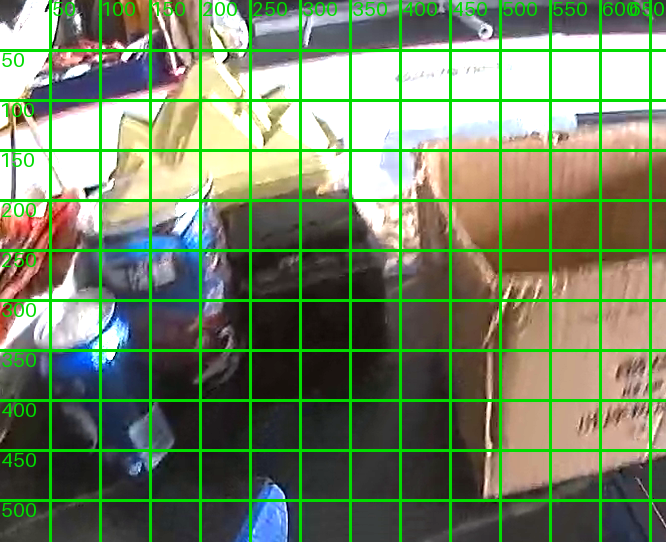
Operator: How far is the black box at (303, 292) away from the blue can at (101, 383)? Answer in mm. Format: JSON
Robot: {"answer_mm": 157}
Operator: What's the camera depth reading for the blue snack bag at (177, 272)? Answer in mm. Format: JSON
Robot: {"answer_mm": 385}
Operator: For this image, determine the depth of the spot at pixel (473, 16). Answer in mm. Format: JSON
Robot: {"answer_mm": 1449}
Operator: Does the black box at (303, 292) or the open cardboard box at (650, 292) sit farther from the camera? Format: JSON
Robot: {"answer": "black box"}
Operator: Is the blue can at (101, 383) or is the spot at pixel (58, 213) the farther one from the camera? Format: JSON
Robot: {"answer": "spot at pixel (58, 213)"}
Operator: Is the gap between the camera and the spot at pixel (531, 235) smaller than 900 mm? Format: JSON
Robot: {"answer": true}
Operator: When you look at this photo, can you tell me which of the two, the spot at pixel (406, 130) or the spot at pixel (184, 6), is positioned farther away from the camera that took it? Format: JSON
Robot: {"answer": "spot at pixel (184, 6)"}
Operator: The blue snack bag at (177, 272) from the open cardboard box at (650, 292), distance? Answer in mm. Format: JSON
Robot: {"answer_mm": 276}
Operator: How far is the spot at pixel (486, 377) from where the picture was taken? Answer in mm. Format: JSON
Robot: {"answer_mm": 266}
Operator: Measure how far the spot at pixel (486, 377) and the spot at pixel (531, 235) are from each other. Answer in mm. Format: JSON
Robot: {"answer_mm": 159}
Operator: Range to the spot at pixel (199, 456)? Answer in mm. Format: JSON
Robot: {"answer_mm": 385}
